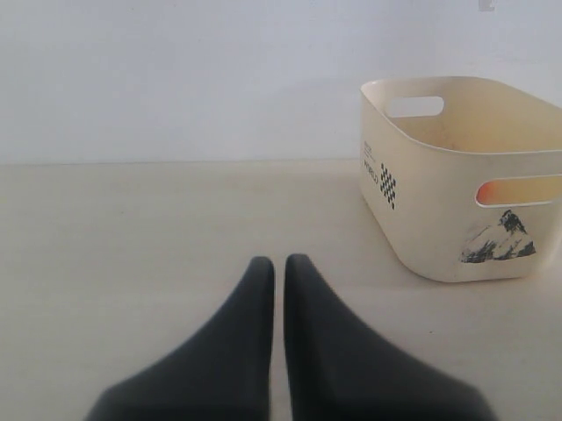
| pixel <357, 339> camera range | 79 mm |
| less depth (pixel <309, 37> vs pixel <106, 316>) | Pixel <106, 316> |
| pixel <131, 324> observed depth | 394 mm |
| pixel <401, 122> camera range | 595 mm |
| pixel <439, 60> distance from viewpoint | 631 mm |
